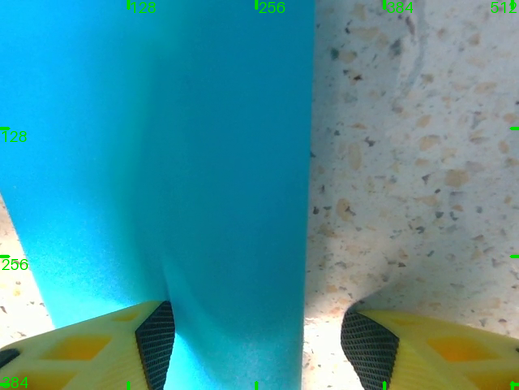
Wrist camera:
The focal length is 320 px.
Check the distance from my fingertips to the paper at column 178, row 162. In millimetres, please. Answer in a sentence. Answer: It's 51 mm.
